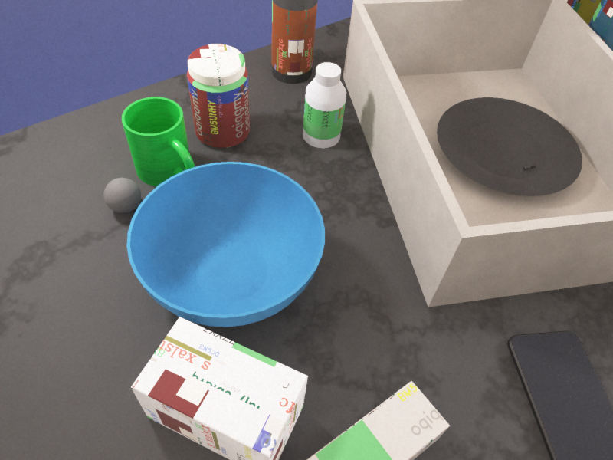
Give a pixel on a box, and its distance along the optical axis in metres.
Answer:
(221,393), 0.395 metres

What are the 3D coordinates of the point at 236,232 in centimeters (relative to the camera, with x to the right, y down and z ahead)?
(-7.8, 0.3, 57.3)

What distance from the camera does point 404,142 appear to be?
21.74 inches

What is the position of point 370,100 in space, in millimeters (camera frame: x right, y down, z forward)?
(82, -166, 655)

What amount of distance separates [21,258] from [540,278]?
1.792 ft

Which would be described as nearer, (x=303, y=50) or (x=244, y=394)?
(x=244, y=394)

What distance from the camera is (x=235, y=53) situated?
60.5 cm

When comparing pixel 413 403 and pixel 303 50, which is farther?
pixel 303 50

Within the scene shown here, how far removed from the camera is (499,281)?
521mm

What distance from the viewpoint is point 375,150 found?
655mm

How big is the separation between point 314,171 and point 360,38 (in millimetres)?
186

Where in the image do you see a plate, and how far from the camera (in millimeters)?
(509, 146), 690 millimeters

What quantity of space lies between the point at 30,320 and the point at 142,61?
6.392ft

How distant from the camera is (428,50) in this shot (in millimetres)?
754

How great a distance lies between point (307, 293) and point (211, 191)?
15.3 cm

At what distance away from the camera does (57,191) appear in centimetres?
60.4

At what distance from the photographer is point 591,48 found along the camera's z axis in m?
0.661

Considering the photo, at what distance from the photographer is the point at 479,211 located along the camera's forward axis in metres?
0.620

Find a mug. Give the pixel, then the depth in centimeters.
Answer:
[158,147], 57.0 centimeters

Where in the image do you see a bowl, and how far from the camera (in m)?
(226, 243), 0.567 m

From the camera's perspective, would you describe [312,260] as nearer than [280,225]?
Yes
